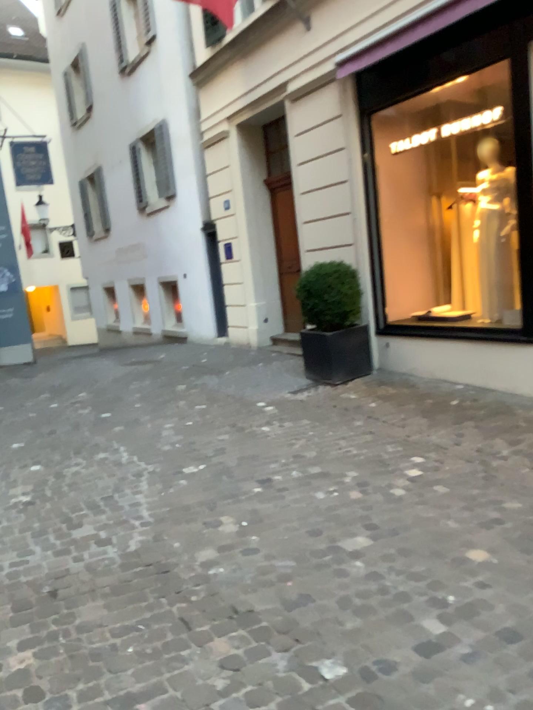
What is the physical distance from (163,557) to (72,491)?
1.21m

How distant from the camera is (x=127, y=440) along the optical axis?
4977 mm

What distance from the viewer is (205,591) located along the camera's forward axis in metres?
2.62

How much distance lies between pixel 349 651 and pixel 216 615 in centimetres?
58

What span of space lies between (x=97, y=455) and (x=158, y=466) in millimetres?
617

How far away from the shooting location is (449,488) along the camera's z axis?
3.69 meters

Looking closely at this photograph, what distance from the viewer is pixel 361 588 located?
259 cm

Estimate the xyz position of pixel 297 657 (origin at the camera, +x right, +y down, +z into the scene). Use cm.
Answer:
(12, 115, 215)

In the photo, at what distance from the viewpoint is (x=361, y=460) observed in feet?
14.0

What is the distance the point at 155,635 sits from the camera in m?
2.31

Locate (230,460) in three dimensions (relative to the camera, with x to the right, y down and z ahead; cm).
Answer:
(-26, 85, 438)

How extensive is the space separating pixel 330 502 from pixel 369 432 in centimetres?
150

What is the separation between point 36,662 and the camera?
7.11ft

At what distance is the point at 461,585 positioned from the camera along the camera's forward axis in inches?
102

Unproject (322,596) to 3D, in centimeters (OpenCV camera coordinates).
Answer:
(25, 109, 254)

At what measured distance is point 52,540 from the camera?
316cm
